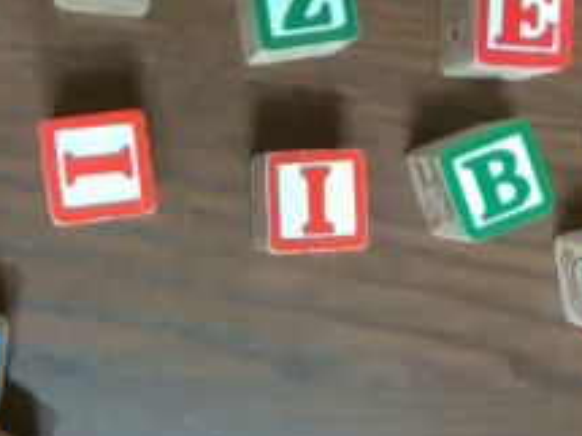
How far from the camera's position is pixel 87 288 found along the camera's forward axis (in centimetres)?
27.9

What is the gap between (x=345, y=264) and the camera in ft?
0.972

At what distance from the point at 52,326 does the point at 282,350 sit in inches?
2.99

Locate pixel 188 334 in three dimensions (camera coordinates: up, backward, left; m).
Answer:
(-0.038, -0.286, 0.034)

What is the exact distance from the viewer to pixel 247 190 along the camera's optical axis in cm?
28.9

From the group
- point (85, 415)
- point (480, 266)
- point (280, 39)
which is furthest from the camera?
point (480, 266)

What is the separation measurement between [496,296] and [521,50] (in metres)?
0.084

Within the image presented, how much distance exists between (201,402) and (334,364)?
4.6cm

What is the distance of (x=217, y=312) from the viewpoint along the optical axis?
28.8 cm

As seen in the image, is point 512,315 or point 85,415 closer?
point 85,415

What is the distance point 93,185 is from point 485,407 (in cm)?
15.5

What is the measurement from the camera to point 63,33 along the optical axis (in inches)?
10.80

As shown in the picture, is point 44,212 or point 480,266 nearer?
point 44,212

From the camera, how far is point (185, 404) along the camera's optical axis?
0.941ft

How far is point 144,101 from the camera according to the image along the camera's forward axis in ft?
0.920

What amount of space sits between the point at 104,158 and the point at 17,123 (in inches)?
1.68

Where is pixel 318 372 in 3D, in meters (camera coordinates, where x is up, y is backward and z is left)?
(-0.051, -0.296, -0.008)

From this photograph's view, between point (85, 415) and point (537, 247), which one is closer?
point (85, 415)

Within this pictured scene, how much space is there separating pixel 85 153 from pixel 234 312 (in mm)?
76

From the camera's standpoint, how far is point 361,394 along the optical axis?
11.77 inches

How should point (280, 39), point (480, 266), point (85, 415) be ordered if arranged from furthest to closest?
1. point (480, 266)
2. point (85, 415)
3. point (280, 39)

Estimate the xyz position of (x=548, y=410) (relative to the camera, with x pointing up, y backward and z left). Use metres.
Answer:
(-0.066, -0.313, -0.087)

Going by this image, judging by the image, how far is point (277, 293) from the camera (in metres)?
0.292
